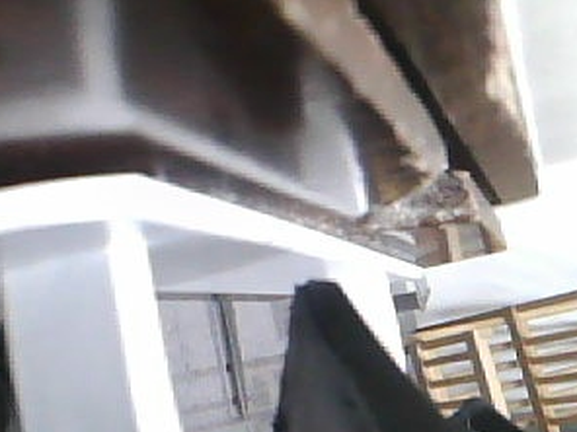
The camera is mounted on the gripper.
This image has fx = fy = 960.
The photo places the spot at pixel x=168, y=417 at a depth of 3.4 in.
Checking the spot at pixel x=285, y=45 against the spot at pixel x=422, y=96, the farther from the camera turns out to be the spot at pixel x=422, y=96.
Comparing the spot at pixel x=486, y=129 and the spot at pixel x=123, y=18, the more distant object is the spot at pixel x=486, y=129.
